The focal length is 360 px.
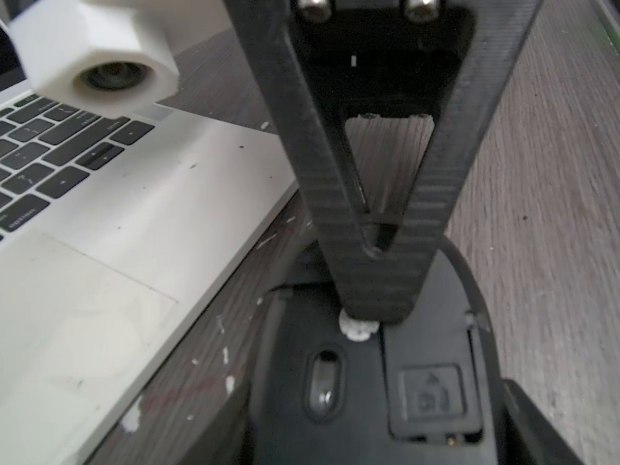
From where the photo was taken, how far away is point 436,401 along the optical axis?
0.08 metres

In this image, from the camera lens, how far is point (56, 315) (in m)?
0.14

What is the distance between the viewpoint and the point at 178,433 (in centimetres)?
11.1

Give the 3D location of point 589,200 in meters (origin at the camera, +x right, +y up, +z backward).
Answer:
(0.121, 0.013, -0.136)

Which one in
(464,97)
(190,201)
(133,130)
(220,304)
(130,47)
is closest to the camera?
(464,97)

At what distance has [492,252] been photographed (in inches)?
5.06

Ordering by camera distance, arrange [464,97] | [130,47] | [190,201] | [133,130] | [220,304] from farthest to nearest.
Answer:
[133,130] > [190,201] > [220,304] > [130,47] > [464,97]

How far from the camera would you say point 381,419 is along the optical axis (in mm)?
77

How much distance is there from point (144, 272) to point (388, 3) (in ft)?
0.40

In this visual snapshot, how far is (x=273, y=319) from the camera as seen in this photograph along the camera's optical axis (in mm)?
95

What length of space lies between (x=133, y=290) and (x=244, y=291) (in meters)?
0.04

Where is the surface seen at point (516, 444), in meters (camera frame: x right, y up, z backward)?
(0.045, -0.043, -0.074)

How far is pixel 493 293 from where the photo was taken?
0.388ft

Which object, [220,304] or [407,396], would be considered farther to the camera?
[220,304]

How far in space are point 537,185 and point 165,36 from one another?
155 mm

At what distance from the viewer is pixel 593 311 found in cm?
10.8

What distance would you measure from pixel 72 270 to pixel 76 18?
0.09m

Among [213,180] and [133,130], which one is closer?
[213,180]

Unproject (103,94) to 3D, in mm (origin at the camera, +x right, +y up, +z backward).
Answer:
(-63, 41, -120)

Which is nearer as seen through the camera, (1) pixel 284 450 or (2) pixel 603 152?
(1) pixel 284 450

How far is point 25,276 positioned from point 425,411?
0.490 ft

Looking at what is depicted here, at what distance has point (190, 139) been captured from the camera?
0.19 meters
